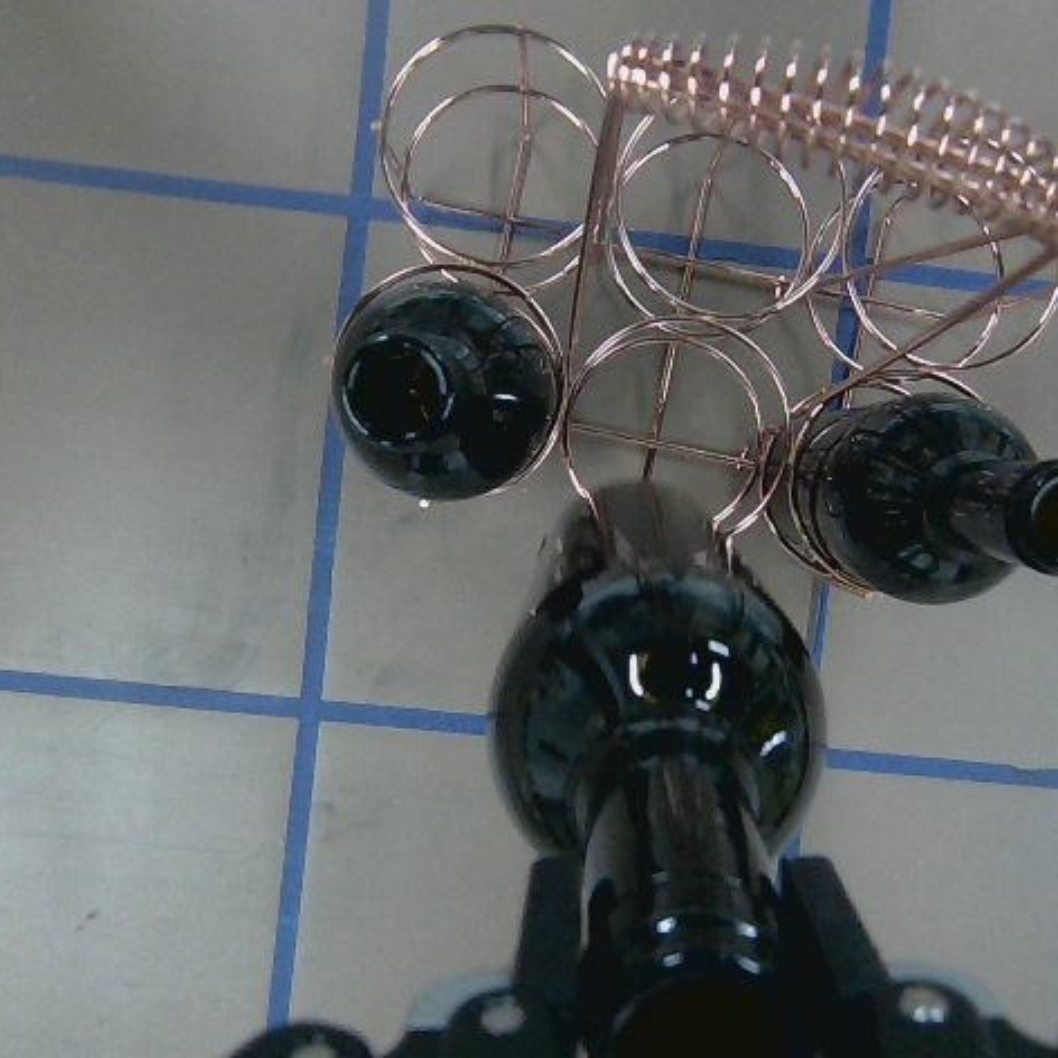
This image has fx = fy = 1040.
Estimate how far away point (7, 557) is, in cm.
48.2
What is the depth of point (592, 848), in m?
0.163
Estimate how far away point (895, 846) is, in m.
0.511
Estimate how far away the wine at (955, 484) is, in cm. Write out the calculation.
Actual size ≈ 6.6 cm
Opposite edges: (936, 394), (979, 591)
Size in the image = √((979 - 936)² + (591 - 394)²) = 202 px
Distance = focal length × actual size / size in the image = 1040 × 6.6 / 202 = 34.0 cm
